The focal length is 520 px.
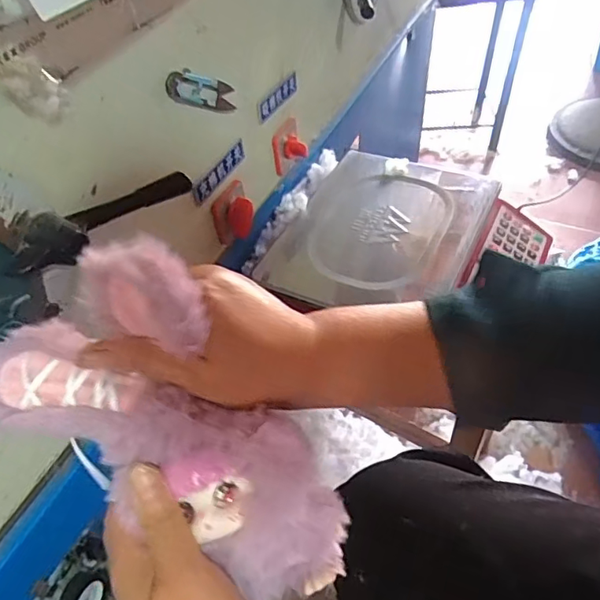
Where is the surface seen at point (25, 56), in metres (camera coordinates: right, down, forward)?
(-0.178, -0.158, 0.340)

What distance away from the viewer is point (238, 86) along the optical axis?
0.591m

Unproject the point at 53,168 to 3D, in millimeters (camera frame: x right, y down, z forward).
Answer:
(-182, -97, 387)

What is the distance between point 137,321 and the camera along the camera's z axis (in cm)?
24.8

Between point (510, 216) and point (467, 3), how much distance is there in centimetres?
92.3

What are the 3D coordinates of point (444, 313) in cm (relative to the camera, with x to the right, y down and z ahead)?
(8.3, 0.8, 30.2)

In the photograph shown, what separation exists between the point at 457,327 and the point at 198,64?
0.376 meters

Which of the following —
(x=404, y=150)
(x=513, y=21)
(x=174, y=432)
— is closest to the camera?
(x=174, y=432)

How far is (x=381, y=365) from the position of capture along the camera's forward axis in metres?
0.293

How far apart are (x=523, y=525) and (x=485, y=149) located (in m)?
1.547

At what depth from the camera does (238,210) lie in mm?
619

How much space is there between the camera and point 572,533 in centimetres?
39.0

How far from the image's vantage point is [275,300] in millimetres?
301

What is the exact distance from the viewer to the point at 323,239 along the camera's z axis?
0.663m

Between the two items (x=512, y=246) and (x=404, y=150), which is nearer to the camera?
(x=512, y=246)

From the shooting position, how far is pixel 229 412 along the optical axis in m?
0.271

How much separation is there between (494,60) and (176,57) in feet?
4.499

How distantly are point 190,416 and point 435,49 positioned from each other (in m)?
1.574

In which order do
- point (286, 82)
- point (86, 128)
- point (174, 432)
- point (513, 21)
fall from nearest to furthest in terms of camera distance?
point (174, 432) → point (86, 128) → point (286, 82) → point (513, 21)

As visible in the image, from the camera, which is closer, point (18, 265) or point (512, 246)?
point (18, 265)

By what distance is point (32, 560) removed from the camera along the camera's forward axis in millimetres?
630

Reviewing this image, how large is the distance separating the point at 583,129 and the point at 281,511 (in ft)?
5.626
